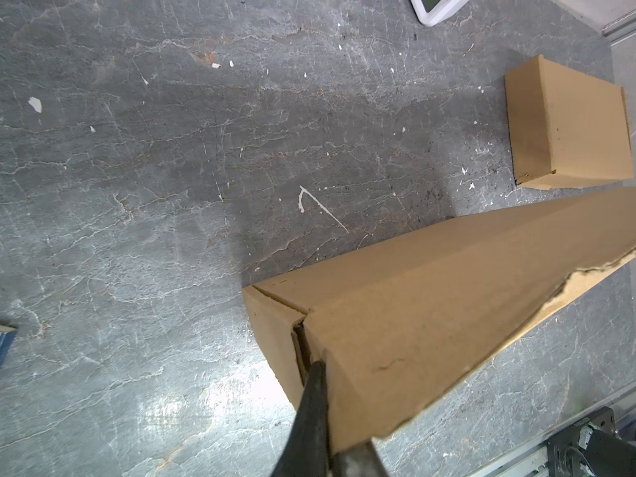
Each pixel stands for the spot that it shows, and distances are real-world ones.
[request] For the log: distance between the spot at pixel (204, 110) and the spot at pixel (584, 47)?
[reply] 76.3 centimeters
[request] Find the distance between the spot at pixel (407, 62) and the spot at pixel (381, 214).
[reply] 18.9 centimeters
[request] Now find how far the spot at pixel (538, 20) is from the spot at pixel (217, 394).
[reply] 72.4 centimeters
